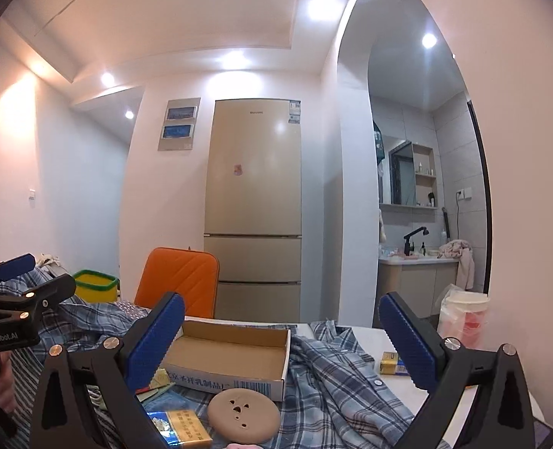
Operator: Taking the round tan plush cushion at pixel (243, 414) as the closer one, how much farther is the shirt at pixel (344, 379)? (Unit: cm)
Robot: 7.2
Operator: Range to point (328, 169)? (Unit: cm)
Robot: 167.1
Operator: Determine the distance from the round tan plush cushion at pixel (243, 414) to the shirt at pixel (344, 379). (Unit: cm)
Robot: 14.9
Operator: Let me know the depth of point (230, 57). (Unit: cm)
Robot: 163.8
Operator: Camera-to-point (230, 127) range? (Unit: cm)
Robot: 125.0
